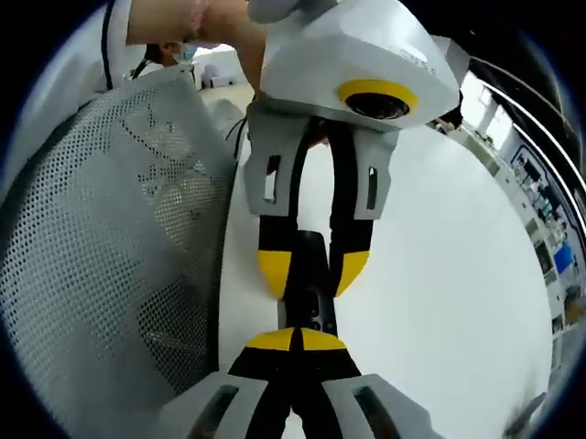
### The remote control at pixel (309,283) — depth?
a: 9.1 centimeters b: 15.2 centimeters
b

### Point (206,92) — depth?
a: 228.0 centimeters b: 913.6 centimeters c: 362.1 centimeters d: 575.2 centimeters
a

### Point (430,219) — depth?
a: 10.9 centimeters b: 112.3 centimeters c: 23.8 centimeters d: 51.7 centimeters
c

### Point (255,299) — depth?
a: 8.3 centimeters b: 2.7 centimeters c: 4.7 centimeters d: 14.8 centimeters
d

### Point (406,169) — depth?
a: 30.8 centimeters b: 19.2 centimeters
a

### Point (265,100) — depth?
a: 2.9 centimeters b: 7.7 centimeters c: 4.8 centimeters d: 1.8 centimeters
b

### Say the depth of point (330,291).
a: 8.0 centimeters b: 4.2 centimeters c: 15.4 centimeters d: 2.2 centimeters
c

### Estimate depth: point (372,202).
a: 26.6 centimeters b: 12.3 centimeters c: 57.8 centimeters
b

